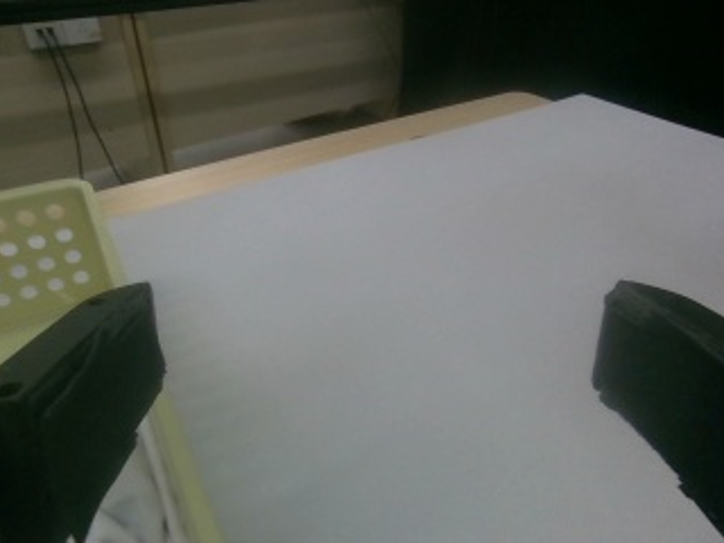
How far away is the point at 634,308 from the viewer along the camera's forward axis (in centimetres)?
8.5

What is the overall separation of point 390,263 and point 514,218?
0.416ft

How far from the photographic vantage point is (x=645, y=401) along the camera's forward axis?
0.276 feet

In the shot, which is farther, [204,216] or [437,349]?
[204,216]

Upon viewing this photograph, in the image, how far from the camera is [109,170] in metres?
1.387

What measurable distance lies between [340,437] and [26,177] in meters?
1.377

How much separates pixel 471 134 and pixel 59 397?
54.8 centimetres

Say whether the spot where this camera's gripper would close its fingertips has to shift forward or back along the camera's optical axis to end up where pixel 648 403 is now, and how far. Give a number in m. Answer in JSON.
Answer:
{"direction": "back", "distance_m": 0.030}

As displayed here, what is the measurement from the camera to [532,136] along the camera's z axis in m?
0.554

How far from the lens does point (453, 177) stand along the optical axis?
0.469 m

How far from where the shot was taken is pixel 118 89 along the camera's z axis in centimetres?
131.6

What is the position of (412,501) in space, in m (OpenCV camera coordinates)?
(0.022, 0.101, 0.217)

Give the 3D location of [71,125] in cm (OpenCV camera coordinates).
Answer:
(-78.1, -39.2, 126.1)

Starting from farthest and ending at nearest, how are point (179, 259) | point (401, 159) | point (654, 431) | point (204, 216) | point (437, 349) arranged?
point (401, 159), point (204, 216), point (179, 259), point (437, 349), point (654, 431)

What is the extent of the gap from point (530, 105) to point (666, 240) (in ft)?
1.217

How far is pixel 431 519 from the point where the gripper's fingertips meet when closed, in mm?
141

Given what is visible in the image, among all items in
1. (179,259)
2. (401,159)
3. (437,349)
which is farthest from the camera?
(401,159)

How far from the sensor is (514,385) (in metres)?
0.273

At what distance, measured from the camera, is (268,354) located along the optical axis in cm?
28.3

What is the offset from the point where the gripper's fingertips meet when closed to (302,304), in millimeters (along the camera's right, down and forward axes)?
(-41, 14, 205)

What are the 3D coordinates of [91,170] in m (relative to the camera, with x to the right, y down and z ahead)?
(-0.774, -0.288, 1.350)

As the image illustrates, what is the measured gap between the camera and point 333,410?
0.832ft

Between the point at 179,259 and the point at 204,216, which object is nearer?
the point at 179,259

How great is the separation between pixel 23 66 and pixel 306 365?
1299 mm

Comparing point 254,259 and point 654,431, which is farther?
point 254,259

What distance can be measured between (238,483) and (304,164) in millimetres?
377

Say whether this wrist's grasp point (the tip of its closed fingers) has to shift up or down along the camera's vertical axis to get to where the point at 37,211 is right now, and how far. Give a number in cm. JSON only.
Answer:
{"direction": "up", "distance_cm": 4.2}
